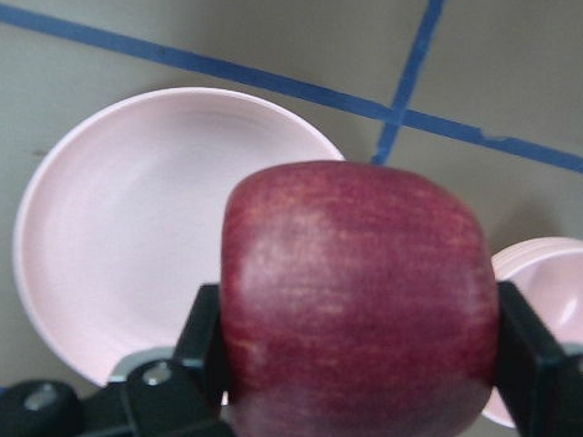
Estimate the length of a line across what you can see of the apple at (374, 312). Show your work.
Physical size ≈ 6.4 cm
Opposite edges: (221, 312), (498, 312)
Apparent size = 498 - 221 = 277 px
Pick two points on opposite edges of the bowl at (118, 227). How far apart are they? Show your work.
Physical size ≈ 18.2 cm
Opposite edges: (37, 331), (249, 95)
Apparent size = √((249 - 37)² + (331 - 95)²) = 317 px
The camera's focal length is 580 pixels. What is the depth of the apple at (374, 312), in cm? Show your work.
Distance = focal length × physical size / apparent size = 580 × 6.4 / 277 = 13.4 cm
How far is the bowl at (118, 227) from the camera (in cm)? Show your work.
Distance = focal length × physical size / apparent size = 580 × 18.2 / 317 = 33.3 cm
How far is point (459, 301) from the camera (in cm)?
13.0
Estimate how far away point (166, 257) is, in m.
0.353
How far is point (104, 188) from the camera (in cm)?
33.4
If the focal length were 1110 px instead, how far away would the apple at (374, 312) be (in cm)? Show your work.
Distance = focal length × physical size / apparent size = 1110 × 6.4 / 277 = 25.6 cm
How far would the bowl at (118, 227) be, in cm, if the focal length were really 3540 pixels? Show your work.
Distance = focal length × physical size / apparent size = 3540 × 18.2 / 317 = 203.2 cm
